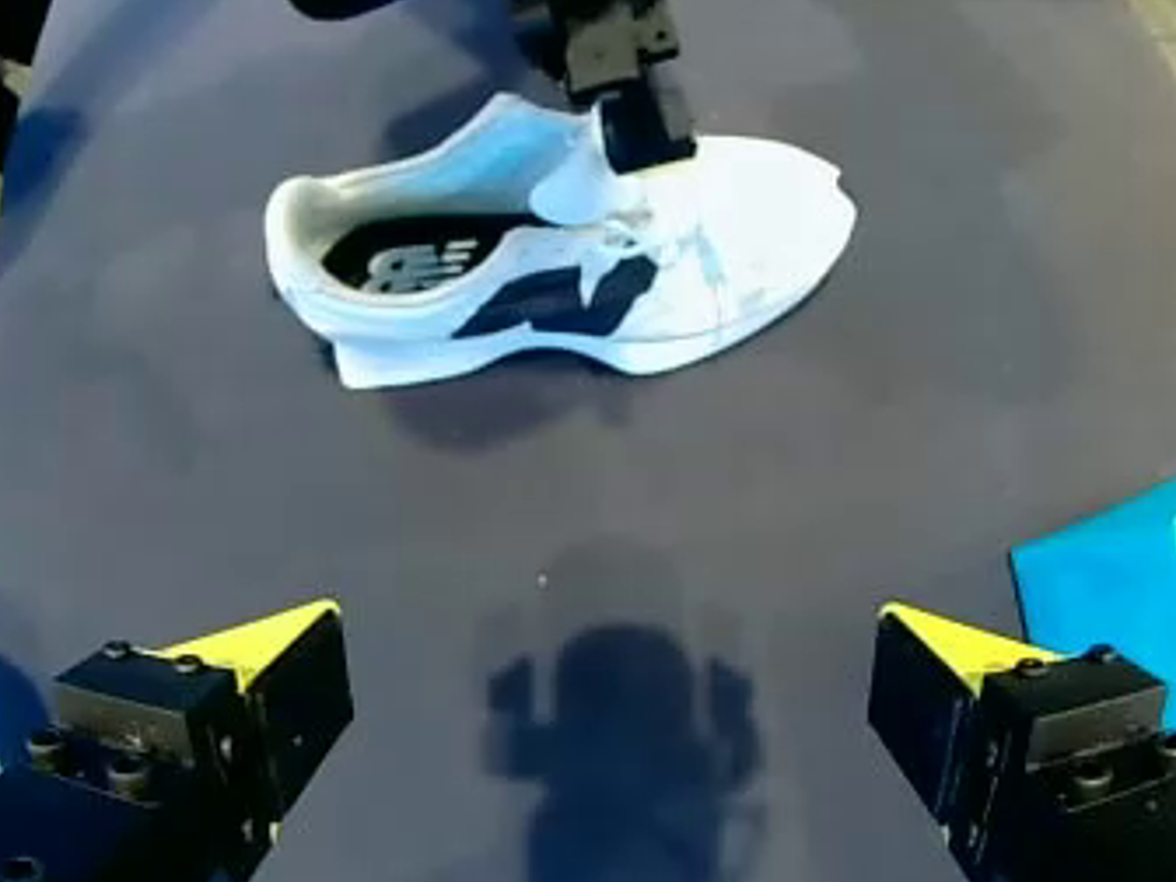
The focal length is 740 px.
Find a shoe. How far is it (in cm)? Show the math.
Position in the image: (729, 257)
Opposite edges: (554, 114), (566, 348)
Span in pixels = √((566 - 554)² + (348 - 114)²) = 234 px
Actual span ≈ 11.1 cm
Depth = focal length × actual span / span in pixels = 740 × 11.1 / 234 = 35.1 cm
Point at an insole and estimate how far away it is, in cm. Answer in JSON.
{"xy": [397, 257], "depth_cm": 35.9}
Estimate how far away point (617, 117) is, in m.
0.187
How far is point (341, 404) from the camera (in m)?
0.381
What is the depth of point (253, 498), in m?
0.364
